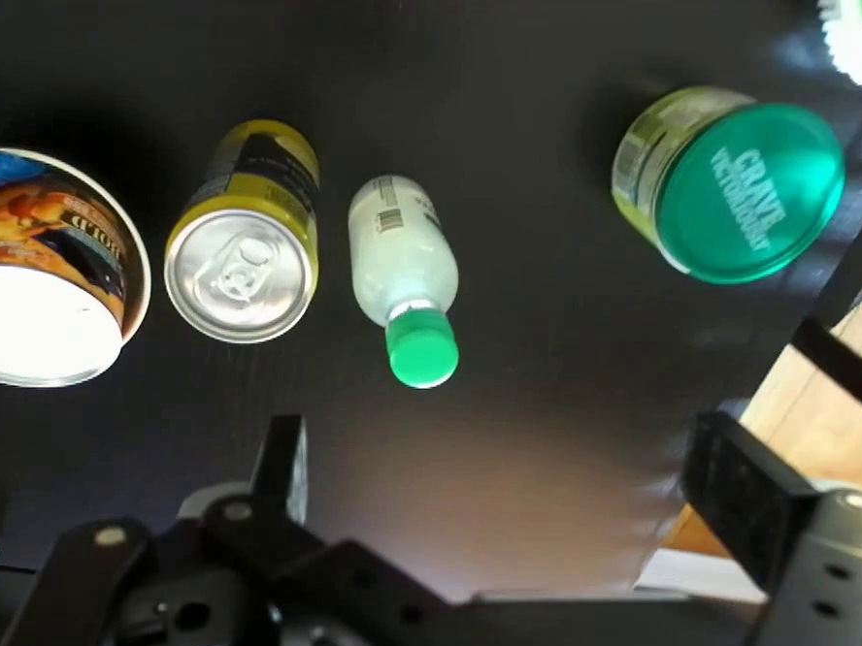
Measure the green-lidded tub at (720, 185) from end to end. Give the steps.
Actual span ≈ 8.6 cm
Edges: (704, 281), (747, 96)
Span in pixels = √((747 - 704)² + (281 - 96)²) = 190 px
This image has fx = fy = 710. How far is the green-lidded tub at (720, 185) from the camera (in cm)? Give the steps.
Depth = focal length · actual span / span in pixels = 710 · 8.6 / 190 = 32.1 cm
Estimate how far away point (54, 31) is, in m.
0.350
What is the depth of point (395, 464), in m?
0.503
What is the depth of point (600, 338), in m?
0.453
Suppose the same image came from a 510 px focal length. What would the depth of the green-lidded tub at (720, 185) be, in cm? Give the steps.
Depth = focal length · actual span / span in pixels = 510 · 8.6 / 190 = 23.1 cm
